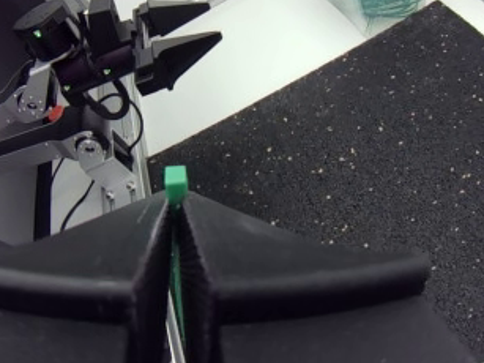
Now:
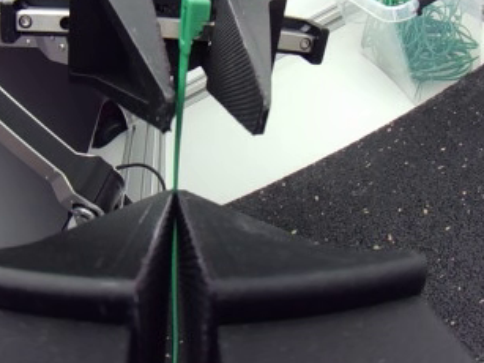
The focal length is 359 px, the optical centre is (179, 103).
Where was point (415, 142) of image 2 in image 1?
[368, 71]
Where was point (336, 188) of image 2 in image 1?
[302, 110]
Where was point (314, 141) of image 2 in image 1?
[277, 69]
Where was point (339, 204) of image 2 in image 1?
[306, 124]
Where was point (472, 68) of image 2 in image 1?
[417, 8]
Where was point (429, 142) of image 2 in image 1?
[381, 71]
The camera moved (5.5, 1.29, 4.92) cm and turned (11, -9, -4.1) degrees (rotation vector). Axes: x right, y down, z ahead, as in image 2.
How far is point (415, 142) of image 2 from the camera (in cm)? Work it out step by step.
Same point in image 1: (368, 71)
Lens distortion: too large to triangulate
Depth: about 38.7 cm
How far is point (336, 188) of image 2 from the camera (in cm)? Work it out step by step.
Same point in image 1: (302, 110)
Lens distortion: too large to triangulate
Depth: about 41.3 cm
